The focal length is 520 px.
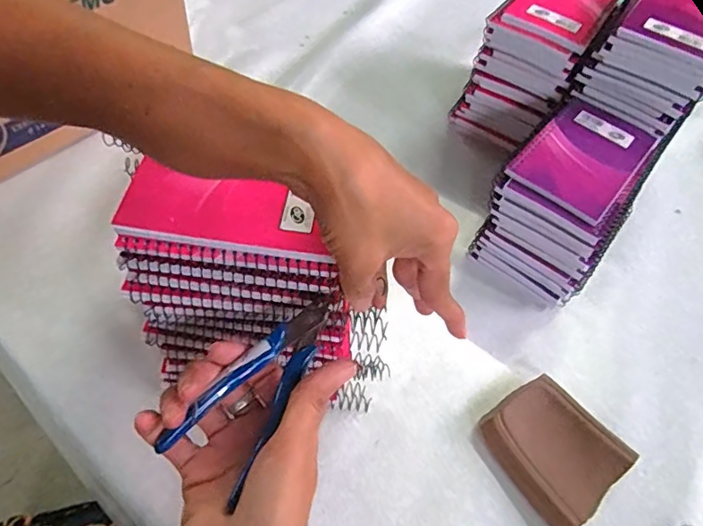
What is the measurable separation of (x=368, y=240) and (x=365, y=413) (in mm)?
199

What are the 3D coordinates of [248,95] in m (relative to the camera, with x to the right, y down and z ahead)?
(-0.043, -0.070, 0.213)

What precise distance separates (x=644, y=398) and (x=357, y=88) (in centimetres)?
44.1

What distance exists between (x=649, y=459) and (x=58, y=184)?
0.573m

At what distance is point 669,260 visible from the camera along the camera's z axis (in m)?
0.518

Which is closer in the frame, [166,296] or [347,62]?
[166,296]

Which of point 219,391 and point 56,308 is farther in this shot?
point 56,308

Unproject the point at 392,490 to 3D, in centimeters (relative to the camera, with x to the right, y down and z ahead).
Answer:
(2.9, 16.1, 36.6)

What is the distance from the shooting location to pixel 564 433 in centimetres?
38.6

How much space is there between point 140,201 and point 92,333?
0.156m

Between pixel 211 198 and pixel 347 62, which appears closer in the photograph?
pixel 211 198

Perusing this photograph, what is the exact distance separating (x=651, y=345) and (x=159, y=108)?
0.447 meters

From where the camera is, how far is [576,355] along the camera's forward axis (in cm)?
44.5

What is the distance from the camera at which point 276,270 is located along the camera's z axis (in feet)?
1.001

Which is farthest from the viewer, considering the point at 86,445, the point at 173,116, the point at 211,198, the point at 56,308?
the point at 56,308

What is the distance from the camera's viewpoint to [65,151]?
52.0 centimetres

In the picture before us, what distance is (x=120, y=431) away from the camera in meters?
0.369

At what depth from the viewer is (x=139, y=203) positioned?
1.008 ft

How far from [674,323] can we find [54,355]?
0.530 meters

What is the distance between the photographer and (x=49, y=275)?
1.440ft

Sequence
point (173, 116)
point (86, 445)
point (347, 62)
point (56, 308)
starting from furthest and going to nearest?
point (347, 62) → point (56, 308) → point (86, 445) → point (173, 116)

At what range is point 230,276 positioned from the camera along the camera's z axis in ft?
1.008

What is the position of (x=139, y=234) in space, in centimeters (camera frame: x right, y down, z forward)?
(-12.3, -1.7, 29.9)
